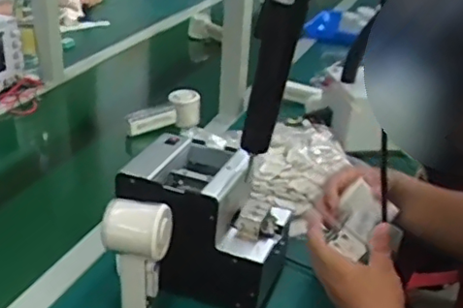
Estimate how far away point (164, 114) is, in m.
1.08
